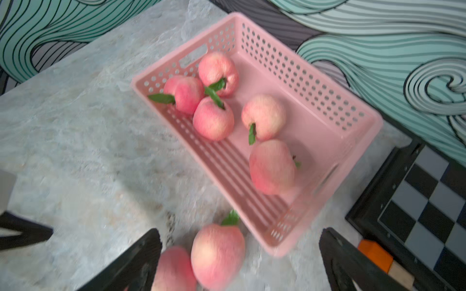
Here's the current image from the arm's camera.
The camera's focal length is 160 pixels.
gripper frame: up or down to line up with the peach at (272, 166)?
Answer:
Down.
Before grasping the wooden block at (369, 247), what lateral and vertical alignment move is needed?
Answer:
Right: 19.8 centimeters; down: 15.0 centimeters.
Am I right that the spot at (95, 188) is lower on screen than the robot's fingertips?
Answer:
No.
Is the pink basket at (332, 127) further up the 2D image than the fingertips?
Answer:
Yes.
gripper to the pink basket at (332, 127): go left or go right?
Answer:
Right.
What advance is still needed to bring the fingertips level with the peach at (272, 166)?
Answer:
13.9 centimeters.
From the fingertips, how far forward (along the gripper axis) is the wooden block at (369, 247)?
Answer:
9.2 centimeters.
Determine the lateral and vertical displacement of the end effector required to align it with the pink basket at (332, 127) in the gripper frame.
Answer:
Right: 19.3 centimeters; down: 3.3 centimeters.
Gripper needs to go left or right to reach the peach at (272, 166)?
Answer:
Right.
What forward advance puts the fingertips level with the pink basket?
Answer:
25.0 centimeters.
